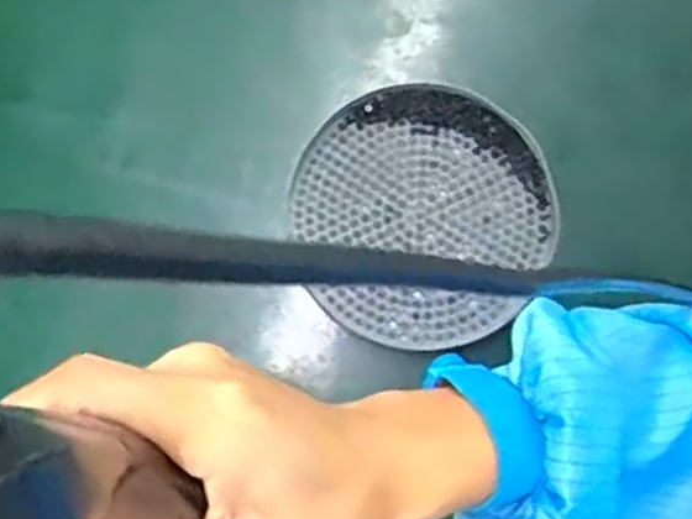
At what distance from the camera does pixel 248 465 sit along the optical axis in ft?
0.796

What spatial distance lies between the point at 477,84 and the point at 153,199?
0.516 ft

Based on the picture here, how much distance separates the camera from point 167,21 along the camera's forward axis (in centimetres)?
41.7

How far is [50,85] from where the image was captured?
419mm

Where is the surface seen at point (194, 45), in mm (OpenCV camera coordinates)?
(-70, -100, 416)

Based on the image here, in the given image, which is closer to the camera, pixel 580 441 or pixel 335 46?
pixel 580 441

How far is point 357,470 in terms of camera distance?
26.6 cm

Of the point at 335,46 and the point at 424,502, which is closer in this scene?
the point at 424,502

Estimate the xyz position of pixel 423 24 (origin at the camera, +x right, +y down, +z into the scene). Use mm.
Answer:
(36, -109, 410)

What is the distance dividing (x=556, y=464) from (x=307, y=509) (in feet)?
0.262

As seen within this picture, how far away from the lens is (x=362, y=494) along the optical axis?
0.862ft

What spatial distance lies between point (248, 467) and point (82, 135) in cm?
22.7

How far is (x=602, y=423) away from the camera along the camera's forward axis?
0.278m

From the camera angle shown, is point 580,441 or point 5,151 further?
point 5,151

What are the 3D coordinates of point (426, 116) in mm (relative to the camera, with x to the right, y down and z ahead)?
(36, -63, 392)

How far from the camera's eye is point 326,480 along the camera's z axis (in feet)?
0.838

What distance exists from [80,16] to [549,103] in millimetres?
223

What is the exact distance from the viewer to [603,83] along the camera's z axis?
1.367ft

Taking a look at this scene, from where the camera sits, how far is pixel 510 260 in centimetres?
38.7

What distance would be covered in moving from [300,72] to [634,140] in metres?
0.158

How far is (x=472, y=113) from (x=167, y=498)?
216 mm
